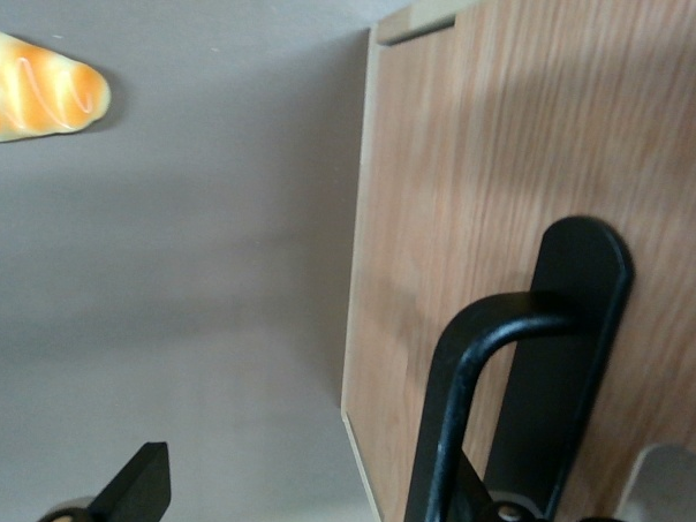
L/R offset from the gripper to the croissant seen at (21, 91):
Left 17 cm.
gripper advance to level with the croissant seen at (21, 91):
13 cm.
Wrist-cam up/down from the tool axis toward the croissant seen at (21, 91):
Up.
